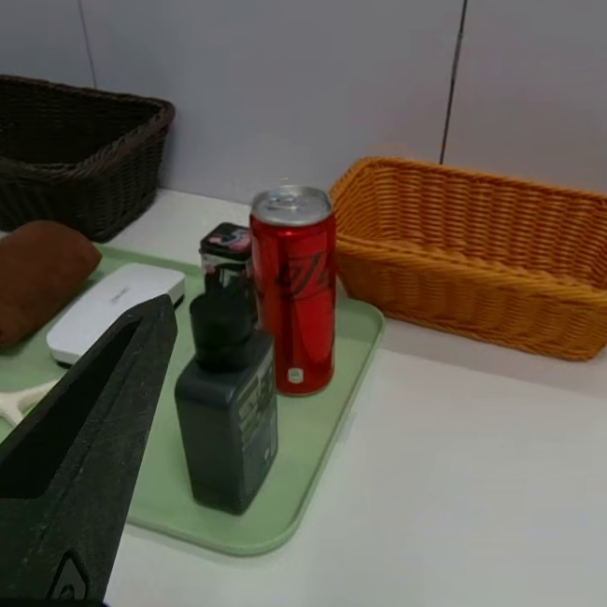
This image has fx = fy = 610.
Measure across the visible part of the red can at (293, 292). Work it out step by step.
True span ~ 14.9 cm
Edge pixels: (291, 186), (296, 394)
Apparent span = sqrt((296 - 291)**2 + (394 - 186)**2) = 208 px
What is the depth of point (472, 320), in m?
0.517
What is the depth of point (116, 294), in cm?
49.6
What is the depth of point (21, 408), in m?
0.423
